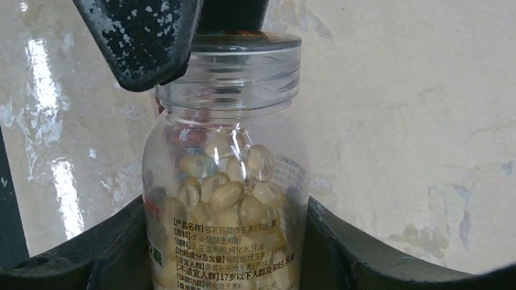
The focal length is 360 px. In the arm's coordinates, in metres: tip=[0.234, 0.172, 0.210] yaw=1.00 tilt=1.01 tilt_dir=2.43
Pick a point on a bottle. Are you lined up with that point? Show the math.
Bottle: pixel (226, 162)
Spot straight below the gripper: (227, 195)
Offset right in the image ≈ -0.013 m
Offset up in the image ≈ 0.008 m
Image right, in the arm's axes = (cos(yaw), sin(yaw)) = (cos(1.00), sin(1.00)) = (0.540, 0.841)
Image up, in the arm's axes = (-sin(yaw), cos(yaw)) = (-0.841, 0.540)
Move = offset right · image right + offset up · image up = -0.013 · (0.540, 0.841) + 0.008 · (-0.841, 0.540) = (-0.014, -0.007) m
New position = tip + move = (0.234, 0.172) + (-0.014, -0.007) = (0.220, 0.165) m
Length of the move = √((-0.014)² + (-0.007)²) = 0.016 m
Lined up (within 0.02 m)? 0.016 < 0.02, so yes
